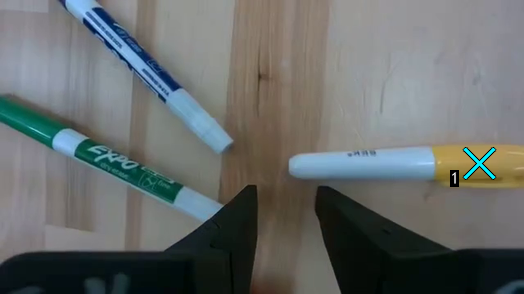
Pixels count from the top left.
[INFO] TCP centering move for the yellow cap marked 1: Right: 60 mm; up: 21 mm
